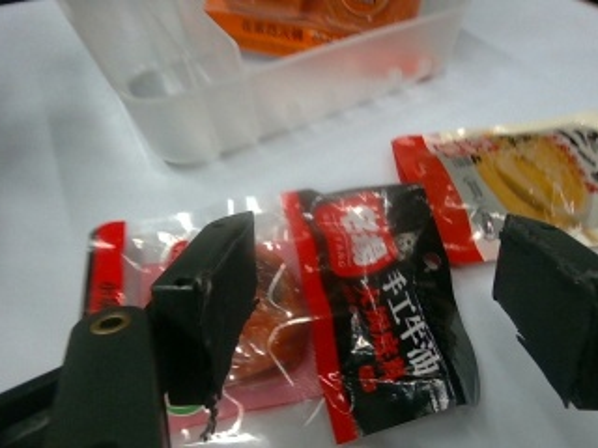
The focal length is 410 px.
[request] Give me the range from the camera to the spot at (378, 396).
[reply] about 13.9 centimetres
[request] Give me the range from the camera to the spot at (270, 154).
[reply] about 24.6 centimetres
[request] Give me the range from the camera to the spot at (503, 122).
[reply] about 25.0 centimetres
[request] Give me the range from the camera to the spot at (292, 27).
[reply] about 29.2 centimetres
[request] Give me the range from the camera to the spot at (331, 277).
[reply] about 16.9 centimetres
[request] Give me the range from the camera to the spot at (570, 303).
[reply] about 7.0 centimetres
